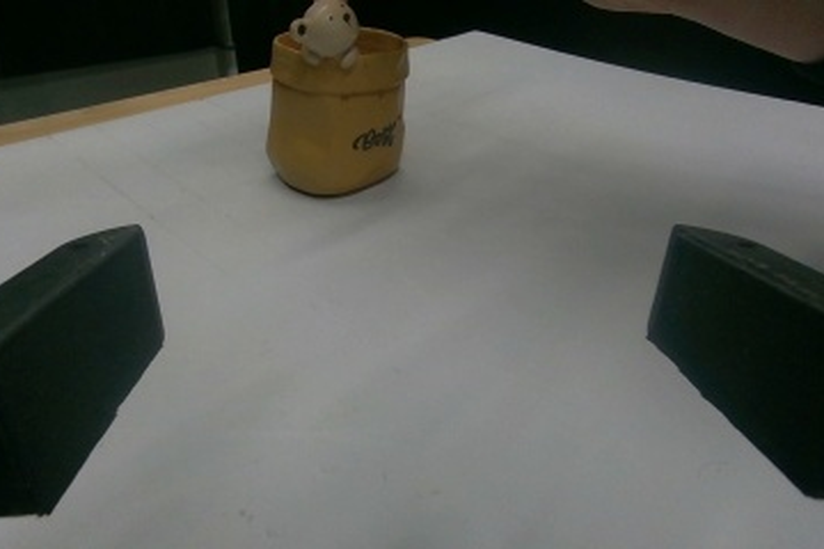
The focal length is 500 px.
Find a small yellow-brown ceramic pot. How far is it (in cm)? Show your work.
Pixel: (337, 110)
Edges: (271, 95), (404, 102)
Apparent size = sqrt((404 - 271)^2 + (102 - 95)^2) = 133 px
True size: about 7.5 cm
Depth = focal length * true size / apparent size = 500 * 7.5 / 133 = 28.2 cm
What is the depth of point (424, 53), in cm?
56.2
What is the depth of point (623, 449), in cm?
16.6
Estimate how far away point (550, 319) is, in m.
0.217
